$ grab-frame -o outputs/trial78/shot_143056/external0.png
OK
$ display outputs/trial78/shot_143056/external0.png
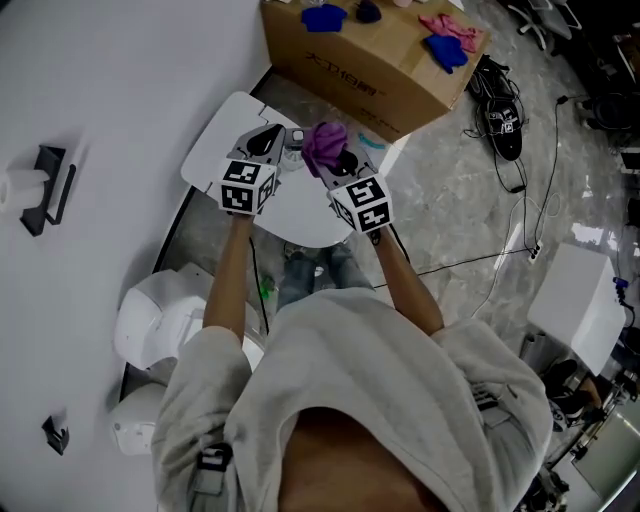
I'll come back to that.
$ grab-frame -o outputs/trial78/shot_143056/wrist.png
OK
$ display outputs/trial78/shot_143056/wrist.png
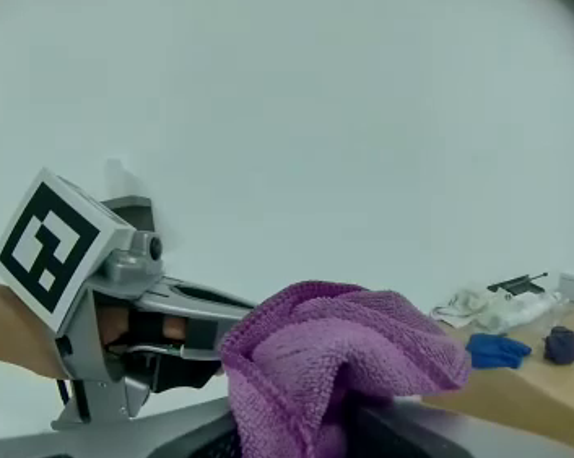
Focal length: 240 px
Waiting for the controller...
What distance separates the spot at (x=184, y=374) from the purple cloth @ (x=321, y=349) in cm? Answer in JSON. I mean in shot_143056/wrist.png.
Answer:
{"value_cm": 16.5}
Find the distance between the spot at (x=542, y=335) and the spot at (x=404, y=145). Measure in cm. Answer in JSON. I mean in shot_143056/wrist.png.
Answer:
{"value_cm": 65.2}
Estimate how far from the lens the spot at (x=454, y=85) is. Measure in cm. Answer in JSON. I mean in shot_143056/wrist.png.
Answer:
{"value_cm": 63.9}
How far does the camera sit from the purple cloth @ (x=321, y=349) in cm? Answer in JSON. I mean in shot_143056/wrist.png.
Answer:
{"value_cm": 7.3}
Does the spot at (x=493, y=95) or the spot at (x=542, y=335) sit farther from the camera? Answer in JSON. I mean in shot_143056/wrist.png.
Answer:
{"value": "spot at (x=493, y=95)"}
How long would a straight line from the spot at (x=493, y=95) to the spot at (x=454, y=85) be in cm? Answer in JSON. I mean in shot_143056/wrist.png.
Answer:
{"value_cm": 19.6}
